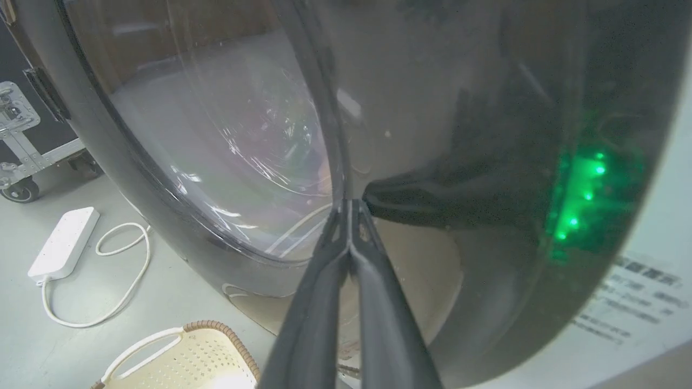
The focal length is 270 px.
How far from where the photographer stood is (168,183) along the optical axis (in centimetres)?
31.8

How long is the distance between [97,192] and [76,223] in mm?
188

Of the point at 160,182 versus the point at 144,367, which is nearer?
the point at 160,182

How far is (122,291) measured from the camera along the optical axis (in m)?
0.610

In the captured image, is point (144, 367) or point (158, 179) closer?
point (158, 179)

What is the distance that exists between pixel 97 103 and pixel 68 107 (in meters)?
0.050

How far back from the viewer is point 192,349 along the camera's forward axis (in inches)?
16.63

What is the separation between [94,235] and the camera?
29.38 inches

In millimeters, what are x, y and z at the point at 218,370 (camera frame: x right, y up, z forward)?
(-229, -326, 472)

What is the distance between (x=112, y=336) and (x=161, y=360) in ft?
0.825

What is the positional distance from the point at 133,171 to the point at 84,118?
79 millimetres

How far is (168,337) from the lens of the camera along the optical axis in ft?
1.313

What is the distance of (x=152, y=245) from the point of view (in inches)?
27.94

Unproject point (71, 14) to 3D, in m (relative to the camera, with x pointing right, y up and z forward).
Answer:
(-0.249, 0.163, 0.224)

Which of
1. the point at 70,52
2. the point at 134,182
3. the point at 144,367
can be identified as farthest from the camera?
the point at 144,367

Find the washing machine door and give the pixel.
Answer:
(486, 108)

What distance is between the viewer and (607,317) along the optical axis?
3.91 inches

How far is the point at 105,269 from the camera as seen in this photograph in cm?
65.7
